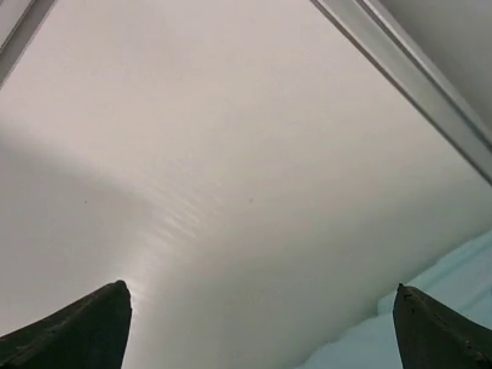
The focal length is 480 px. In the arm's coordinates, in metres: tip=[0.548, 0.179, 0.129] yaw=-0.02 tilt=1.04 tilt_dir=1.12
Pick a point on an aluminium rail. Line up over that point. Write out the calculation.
Aluminium rail: pixel (403, 62)
Going straight down, the gripper lands at: (143, 279)
Error right in the image ≈ 0.191 m
Error up in the image ≈ 0.152 m
Image right, in the arm's axes = (cos(yaw), sin(yaw)) = (cos(-0.02), sin(-0.02)) = (1.000, -0.020)
Image up, in the arm's axes = (-sin(yaw), cos(yaw)) = (0.020, 1.000)
Move = error right × image right + error up × image up = 0.191 × (1.000, -0.020) + 0.152 × (0.020, 1.000) = (0.194, 0.148) m
Goal = tip + move = (0.548, 0.179) + (0.194, 0.148) = (0.742, 0.327) m
Distance to move = √(0.194² + 0.148²) = 0.244 m
Lined up already (within 0.02 m)? 0.244 ≥ 0.02, so no
